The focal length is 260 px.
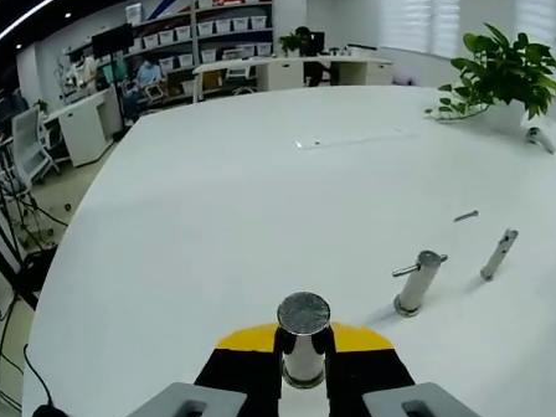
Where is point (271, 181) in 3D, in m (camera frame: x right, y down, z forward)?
(-0.010, -0.041, 0.399)

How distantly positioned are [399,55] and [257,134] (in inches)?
141.87

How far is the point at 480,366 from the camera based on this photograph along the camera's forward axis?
0.14 m

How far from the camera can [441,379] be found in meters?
0.14

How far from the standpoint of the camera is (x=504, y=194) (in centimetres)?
33.0

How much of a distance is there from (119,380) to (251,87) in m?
4.50

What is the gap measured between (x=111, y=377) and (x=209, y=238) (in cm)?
19.5

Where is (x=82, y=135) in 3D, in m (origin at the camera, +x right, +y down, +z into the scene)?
(-2.395, -0.870, 2.453)

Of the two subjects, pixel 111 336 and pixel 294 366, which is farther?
pixel 111 336

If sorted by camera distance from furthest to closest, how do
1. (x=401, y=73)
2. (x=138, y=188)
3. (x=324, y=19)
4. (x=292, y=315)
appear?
(x=324, y=19) > (x=401, y=73) > (x=138, y=188) > (x=292, y=315)

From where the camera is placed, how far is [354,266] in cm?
25.4

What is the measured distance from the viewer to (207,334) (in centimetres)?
20.4

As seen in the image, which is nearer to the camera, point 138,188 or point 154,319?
point 154,319

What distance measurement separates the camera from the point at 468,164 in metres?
0.42

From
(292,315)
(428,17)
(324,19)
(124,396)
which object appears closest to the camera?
(292,315)

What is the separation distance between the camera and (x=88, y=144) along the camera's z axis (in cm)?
256.1

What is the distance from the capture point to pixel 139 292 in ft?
0.80

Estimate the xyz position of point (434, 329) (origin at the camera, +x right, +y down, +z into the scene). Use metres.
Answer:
(0.135, 0.106, 0.182)

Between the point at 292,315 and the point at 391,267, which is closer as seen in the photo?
the point at 292,315

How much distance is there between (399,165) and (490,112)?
52.5cm

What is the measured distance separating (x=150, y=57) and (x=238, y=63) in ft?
8.33

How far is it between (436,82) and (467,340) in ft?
11.06

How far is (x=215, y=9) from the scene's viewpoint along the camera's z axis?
11.878ft
